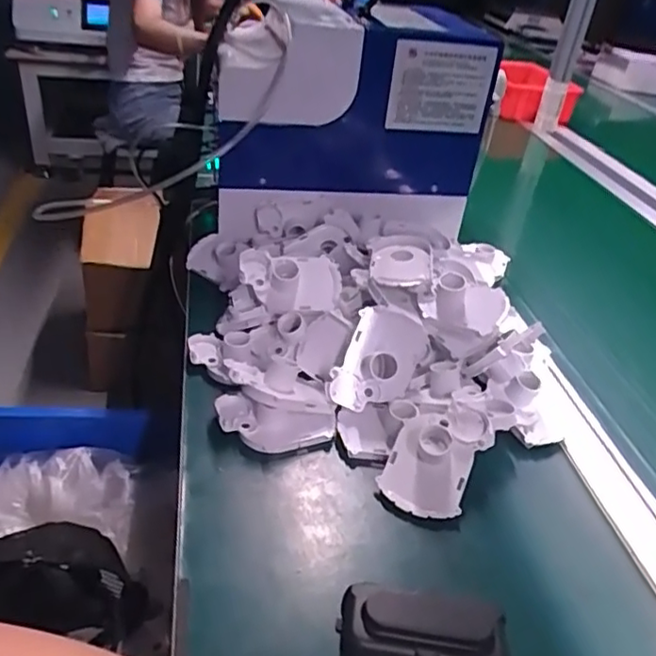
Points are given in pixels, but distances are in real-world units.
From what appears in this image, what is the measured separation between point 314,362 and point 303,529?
166mm

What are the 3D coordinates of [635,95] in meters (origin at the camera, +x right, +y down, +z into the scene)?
(0.767, -0.579, 1.541)

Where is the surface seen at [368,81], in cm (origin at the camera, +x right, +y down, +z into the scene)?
(4.2, -25.9, 65.0)

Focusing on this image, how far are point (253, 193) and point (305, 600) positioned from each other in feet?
1.488

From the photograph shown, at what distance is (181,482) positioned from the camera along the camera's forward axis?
1.642 ft

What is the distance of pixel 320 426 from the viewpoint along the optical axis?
539mm

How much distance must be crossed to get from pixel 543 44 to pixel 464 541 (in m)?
1.810

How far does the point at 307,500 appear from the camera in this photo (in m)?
0.489

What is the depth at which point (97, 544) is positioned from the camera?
0.599 metres

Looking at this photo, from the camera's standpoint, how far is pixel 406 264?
23.71 inches

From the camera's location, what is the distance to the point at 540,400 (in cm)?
58.3

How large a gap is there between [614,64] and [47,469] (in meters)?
1.553

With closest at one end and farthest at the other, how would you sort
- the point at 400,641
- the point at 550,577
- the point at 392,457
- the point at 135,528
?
the point at 400,641, the point at 550,577, the point at 392,457, the point at 135,528

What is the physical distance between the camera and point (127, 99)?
57.41 inches

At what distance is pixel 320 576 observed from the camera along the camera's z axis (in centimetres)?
44.2

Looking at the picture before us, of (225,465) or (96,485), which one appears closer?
(225,465)

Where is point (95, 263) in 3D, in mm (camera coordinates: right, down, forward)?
(-501, -139, 1333)

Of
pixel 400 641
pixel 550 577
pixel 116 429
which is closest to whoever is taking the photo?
pixel 400 641

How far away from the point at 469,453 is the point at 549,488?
0.290ft

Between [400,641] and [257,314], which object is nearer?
[400,641]

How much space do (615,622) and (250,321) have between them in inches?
15.25

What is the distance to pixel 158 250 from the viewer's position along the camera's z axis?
124.2 centimetres

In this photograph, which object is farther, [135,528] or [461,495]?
[135,528]
